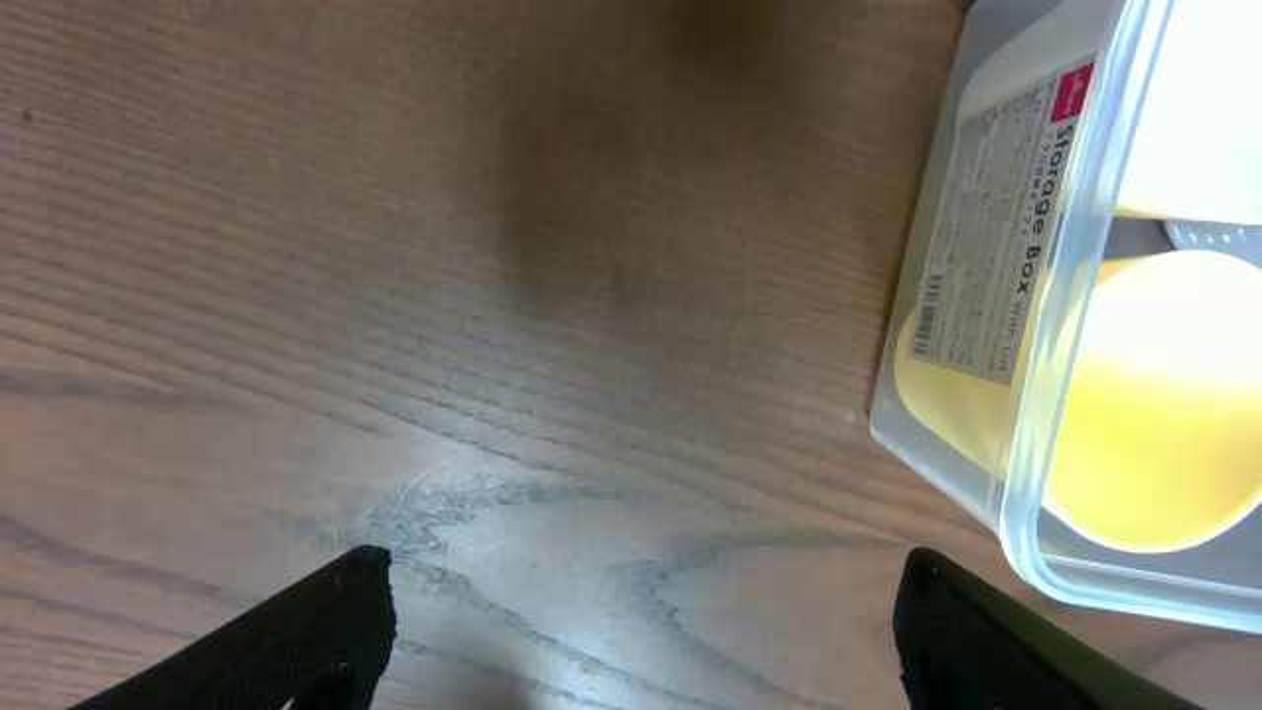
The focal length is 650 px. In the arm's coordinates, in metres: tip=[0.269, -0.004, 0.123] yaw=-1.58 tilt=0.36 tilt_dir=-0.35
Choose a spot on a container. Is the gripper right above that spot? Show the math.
Container: pixel (1089, 288)
Going straight down, the gripper lands at: (596, 412)
Gap right in the image ≈ 0.103 m
Gap up in the image ≈ 0.046 m
Image right, in the arm's axes = (cos(yaw), sin(yaw)) = (cos(-1.58), sin(-1.58)) = (-0.009, -1.000)
Image up, in the arm's axes = (-sin(yaw), cos(yaw)) = (1.000, -0.009)
Move = gap right × image right + gap up × image up = 0.103 × (-0.009, -1.000) + 0.046 × (1.000, -0.009) = (0.045, -0.103) m
Goal = tip + move = (0.269, -0.004) + (0.045, -0.103) = (0.314, -0.107) m
Length of the move = √(0.045² + (-0.103)²) = 0.112 m
Lined up (within 0.02 m)? 0.112 ≥ 0.02, so no
